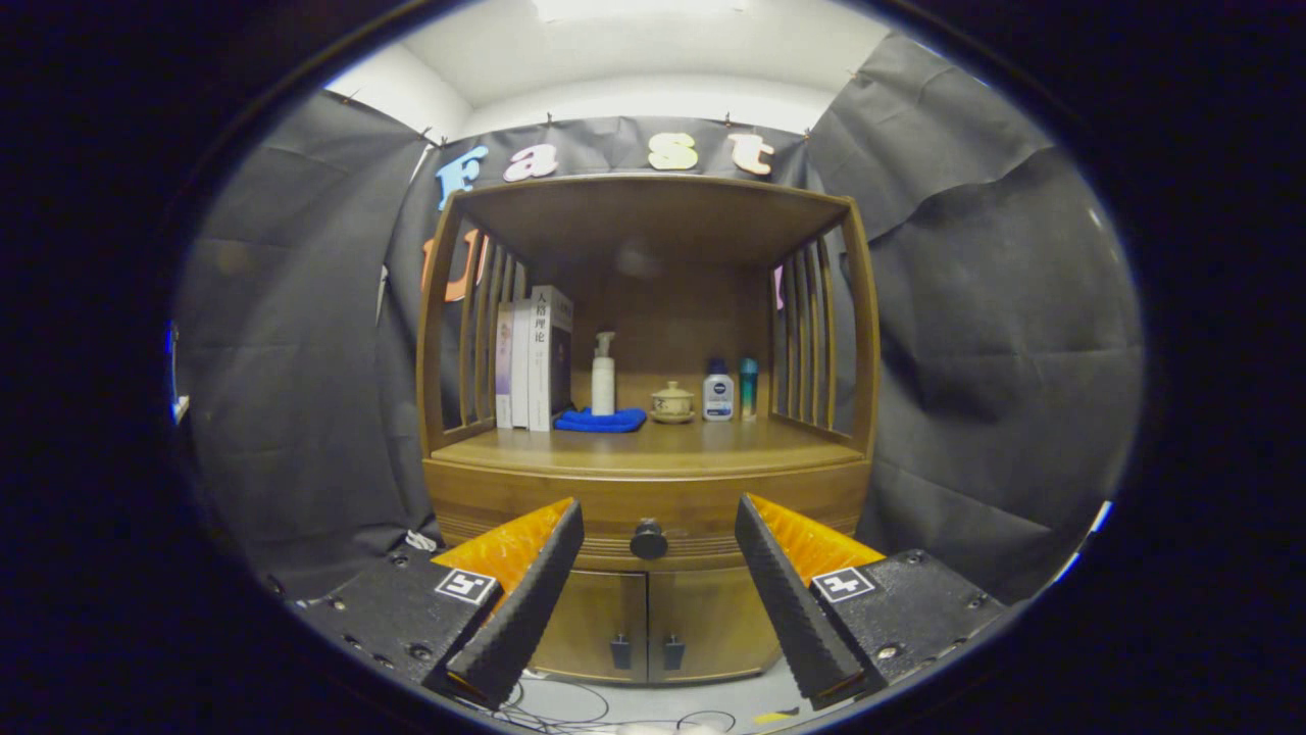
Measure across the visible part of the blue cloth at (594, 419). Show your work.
Physical size ~ 14.5 cm
Edges: (558, 419), (644, 421)
Size in the image = sqrt((644 - 558)**2 + (421 - 419)**2) = 86 px
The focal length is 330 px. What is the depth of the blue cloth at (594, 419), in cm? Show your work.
Depth = focal length * physical size / size in the image = 330 * 14.5 / 86 = 55.6 cm
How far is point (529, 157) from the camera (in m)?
0.936
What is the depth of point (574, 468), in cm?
33.0
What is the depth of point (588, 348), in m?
0.672
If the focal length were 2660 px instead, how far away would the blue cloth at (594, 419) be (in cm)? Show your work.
Depth = focal length * physical size / size in the image = 2660 * 14.5 / 86 = 448.5 cm
